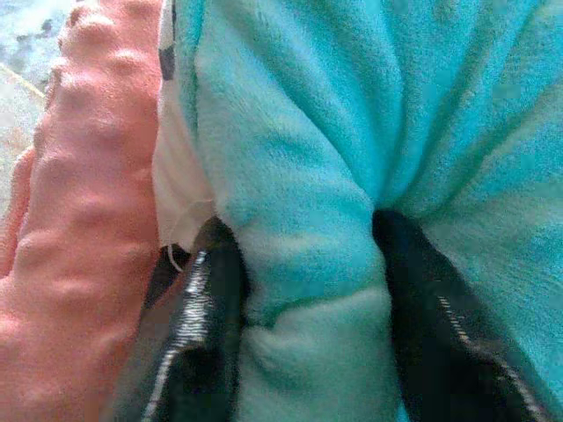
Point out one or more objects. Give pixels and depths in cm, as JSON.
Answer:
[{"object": "pink underside", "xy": [79, 238], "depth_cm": 11.3}]

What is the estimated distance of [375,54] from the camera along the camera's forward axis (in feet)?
0.246

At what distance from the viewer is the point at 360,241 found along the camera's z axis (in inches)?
2.87

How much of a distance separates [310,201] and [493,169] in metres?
0.042

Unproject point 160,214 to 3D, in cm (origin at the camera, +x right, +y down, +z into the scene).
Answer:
(-4.1, 0.1, 11.8)

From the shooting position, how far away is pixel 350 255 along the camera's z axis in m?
0.070

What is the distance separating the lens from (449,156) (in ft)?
0.269

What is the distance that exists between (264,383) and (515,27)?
0.088m

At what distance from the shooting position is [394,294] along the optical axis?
2.87 inches

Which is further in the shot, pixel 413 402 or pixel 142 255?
pixel 142 255

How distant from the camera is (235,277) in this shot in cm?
6.9

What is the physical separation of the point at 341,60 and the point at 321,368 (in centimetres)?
6.2

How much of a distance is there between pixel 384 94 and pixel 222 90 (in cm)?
3.5

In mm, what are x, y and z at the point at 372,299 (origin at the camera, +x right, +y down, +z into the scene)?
(17, 17, 70)

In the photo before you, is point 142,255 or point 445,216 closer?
point 445,216

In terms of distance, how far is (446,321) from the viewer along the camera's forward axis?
6.0 centimetres

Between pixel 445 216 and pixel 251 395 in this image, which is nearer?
pixel 251 395

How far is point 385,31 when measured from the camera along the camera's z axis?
0.075 m
